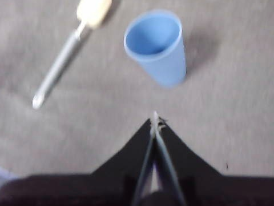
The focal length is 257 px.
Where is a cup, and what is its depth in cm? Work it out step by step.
Pixel: (157, 45)
Endpoints: (150, 11), (158, 83)
Span in the image = sqrt((158 - 150)^2 + (83 - 11)^2) = 72 px
Actual span ≈ 11.0 cm
Depth = focal length * actual span / span in the image = 257 * 11.0 / 72 = 39.3 cm
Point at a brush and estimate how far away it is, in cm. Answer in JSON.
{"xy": [71, 47], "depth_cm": 52.1}
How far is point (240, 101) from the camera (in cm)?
37.9
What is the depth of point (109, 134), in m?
0.411
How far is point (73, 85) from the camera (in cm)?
47.8
